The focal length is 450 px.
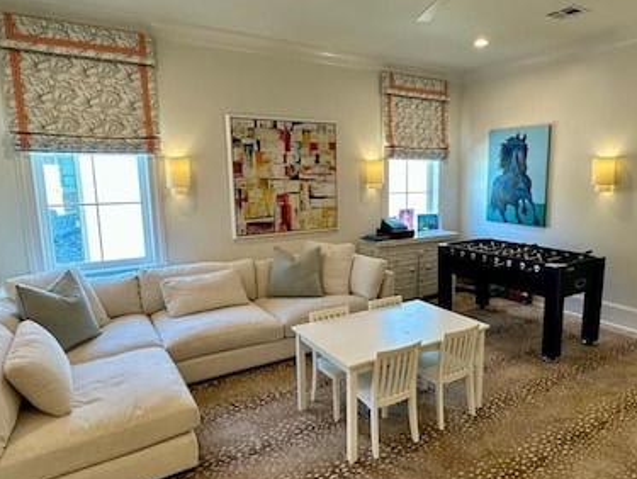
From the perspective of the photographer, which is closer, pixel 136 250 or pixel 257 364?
pixel 257 364

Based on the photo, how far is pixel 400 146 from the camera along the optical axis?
17.4ft

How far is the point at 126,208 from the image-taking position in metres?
4.24

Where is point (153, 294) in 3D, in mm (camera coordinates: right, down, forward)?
(-1374, 472, 4003)

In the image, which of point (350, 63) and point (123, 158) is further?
point (350, 63)

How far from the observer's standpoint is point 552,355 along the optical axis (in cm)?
351

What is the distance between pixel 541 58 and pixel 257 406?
4.47m

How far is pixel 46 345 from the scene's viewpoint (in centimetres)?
256

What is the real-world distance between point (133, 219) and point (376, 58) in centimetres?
308

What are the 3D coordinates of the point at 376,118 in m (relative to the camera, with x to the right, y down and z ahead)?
(0.70, -1.41, 5.17)

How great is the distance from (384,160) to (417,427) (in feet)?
11.1

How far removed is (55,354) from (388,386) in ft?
5.89

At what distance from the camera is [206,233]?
4.47 m

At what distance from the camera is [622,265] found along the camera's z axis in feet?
13.5

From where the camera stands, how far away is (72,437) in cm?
221

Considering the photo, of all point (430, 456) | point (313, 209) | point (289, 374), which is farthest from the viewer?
point (313, 209)

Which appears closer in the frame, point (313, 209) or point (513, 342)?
point (513, 342)

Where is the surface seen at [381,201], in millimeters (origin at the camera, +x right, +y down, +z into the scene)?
(786, -461, 5351)

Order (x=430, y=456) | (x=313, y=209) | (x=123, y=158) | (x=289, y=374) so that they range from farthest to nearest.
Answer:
1. (x=313, y=209)
2. (x=123, y=158)
3. (x=289, y=374)
4. (x=430, y=456)

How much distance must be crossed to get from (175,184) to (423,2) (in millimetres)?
2600

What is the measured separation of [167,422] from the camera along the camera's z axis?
93.1 inches

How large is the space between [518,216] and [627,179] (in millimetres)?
1258

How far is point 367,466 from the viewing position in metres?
2.41
